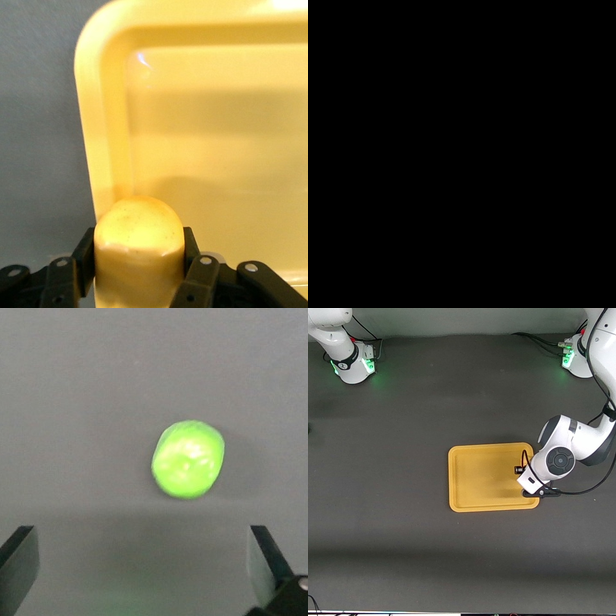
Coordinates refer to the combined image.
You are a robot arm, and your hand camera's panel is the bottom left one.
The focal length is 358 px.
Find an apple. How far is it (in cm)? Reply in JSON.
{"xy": [186, 458], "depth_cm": 32.0}
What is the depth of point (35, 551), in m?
0.148
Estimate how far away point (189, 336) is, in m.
0.372
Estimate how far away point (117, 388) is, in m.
0.387
